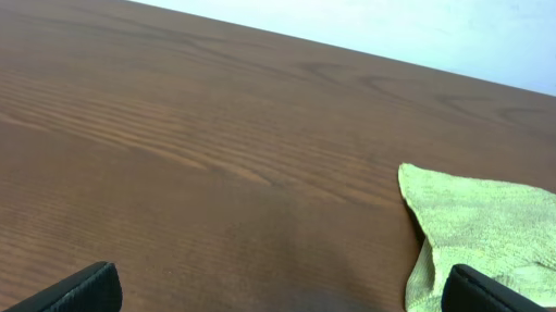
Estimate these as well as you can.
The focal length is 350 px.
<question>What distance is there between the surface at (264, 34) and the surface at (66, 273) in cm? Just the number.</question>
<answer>46.7</answer>
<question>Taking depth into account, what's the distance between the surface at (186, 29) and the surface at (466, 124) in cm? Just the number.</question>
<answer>43.4</answer>
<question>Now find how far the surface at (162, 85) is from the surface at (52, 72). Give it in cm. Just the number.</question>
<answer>12.9</answer>
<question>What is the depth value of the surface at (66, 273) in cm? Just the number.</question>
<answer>23.8</answer>
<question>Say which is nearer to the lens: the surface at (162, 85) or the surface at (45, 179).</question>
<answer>surface at (45, 179)</answer>
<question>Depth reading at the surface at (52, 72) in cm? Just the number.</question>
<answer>41.7</answer>
